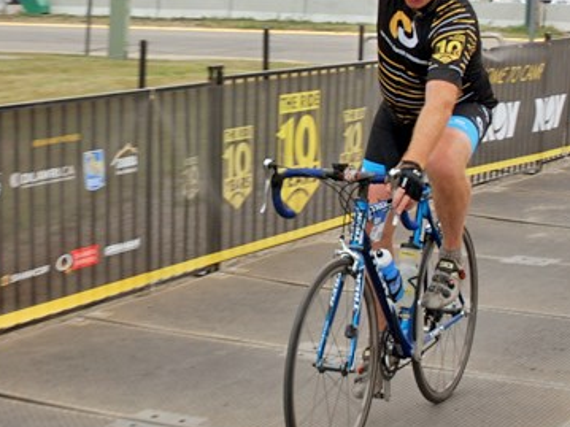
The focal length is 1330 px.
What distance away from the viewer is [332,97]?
34.9 feet

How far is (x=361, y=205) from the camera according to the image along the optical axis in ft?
17.3

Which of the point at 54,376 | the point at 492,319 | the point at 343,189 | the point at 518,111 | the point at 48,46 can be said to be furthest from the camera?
the point at 48,46

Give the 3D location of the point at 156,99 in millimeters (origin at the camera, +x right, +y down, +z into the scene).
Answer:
(-824, -733, 8469)

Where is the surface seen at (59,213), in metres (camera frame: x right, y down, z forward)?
(-1.31, 0.00, 7.66)

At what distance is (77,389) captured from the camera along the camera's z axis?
647 cm

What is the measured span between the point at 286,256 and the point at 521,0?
39.3m

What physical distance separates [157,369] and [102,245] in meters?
1.42

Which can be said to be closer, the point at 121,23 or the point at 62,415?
the point at 62,415

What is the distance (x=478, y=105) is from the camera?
19.9ft

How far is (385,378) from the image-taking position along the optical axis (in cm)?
571

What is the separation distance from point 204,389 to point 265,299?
78.4 inches

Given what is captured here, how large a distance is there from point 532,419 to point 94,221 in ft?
9.90

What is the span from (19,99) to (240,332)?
417 inches

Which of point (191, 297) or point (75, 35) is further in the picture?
point (75, 35)

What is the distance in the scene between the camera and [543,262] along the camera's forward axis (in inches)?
386

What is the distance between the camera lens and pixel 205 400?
20.8 feet

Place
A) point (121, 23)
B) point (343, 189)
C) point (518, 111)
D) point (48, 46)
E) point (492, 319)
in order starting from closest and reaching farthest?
1. point (343, 189)
2. point (492, 319)
3. point (518, 111)
4. point (121, 23)
5. point (48, 46)

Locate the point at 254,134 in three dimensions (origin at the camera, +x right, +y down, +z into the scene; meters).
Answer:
(-0.22, -0.57, 9.56)

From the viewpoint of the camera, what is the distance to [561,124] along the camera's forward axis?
1512 centimetres

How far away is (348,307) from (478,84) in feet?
4.35

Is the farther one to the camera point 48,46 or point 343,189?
point 48,46

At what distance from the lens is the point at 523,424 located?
613 cm
